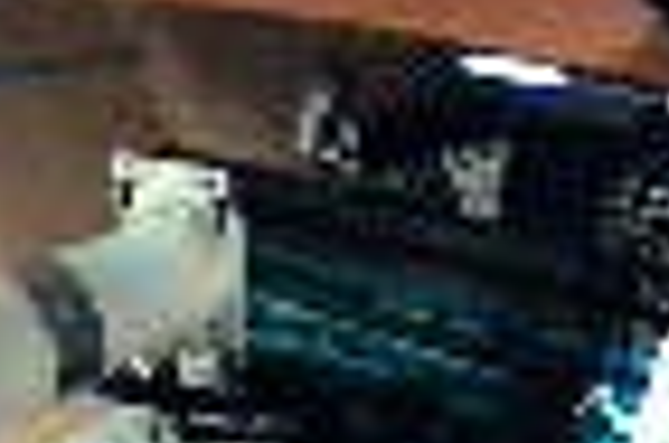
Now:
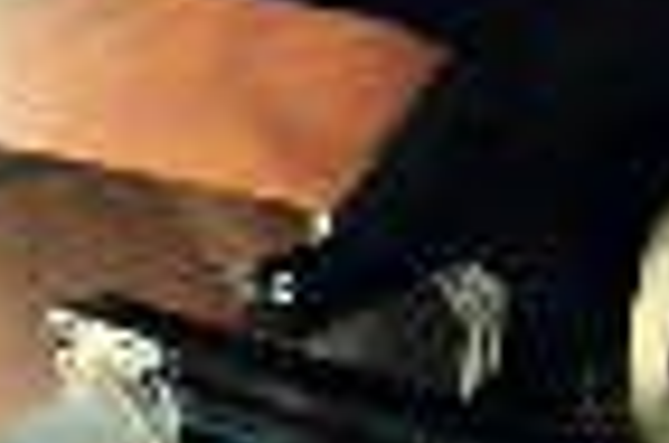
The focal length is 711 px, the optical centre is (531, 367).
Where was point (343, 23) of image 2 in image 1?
out of view
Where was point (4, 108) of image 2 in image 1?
out of view
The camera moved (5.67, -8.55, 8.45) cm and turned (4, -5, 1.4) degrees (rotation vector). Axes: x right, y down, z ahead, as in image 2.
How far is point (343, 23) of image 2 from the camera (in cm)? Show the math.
Match in image 1: out of view, so can't triangulate
Depth ≈ 24.6 cm
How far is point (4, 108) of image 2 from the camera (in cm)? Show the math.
Match in image 1: out of view, so can't triangulate
Depth ≈ 35.0 cm
